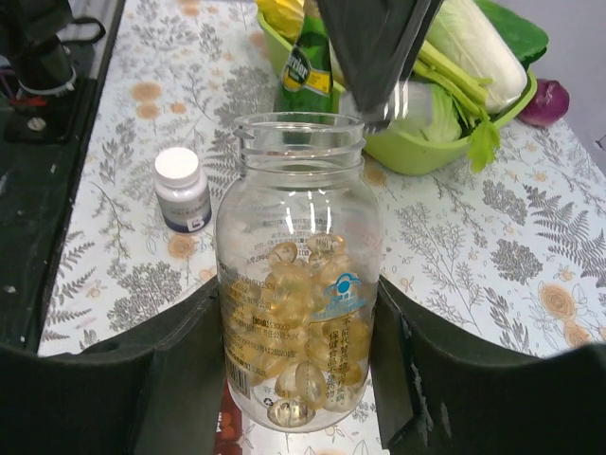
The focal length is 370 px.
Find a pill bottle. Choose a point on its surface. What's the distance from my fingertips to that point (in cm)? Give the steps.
Where the fingertips would meet: at (299, 279), depth ≈ 14.9 cm
Pill bottle: at (180, 177), depth ≈ 32.7 cm
Forward = object depth - fingertip depth = 32.7 - 14.9 = 17.8 cm
Right of the fingertips ≈ -10.7 cm
Down from the fingertips ≈ -6.7 cm
Straight-line distance = √(forward² + right² + down²) = √(17.8² + (-10.7)² + (-6.7)²) = 21.8 cm
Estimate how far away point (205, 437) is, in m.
0.102
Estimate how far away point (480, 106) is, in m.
0.427
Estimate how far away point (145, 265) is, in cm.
37.0
